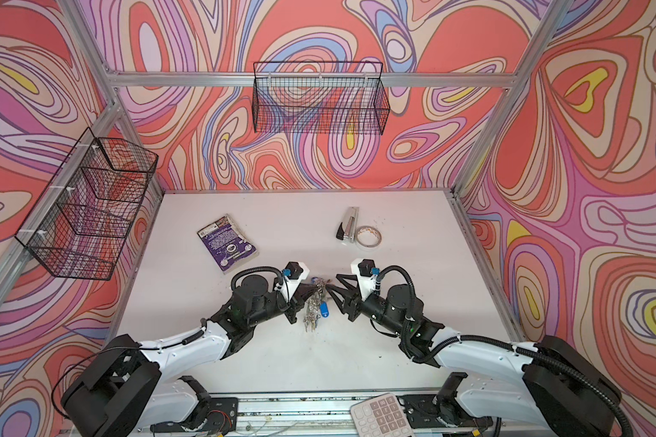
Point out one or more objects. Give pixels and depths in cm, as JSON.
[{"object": "clear tape roll", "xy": [367, 236], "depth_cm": 109.7}, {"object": "white pink calculator", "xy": [384, 431], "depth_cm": 71.0}, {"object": "silver black stapler", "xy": [346, 231], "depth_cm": 109.1}]
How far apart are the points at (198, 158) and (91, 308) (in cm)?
59.7
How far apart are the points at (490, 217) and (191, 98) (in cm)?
108.0
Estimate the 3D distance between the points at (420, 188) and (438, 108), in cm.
35.9
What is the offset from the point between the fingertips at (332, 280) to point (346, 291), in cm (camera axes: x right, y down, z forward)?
2.6, 1.2, -7.2
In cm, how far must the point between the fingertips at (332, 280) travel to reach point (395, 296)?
19.3
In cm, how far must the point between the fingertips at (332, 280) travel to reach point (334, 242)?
30.5
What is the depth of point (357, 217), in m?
1.138
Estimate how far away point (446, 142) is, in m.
1.131
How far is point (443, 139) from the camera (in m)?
1.123
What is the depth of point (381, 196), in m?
1.269
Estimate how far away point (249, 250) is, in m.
1.030
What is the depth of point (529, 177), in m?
0.905
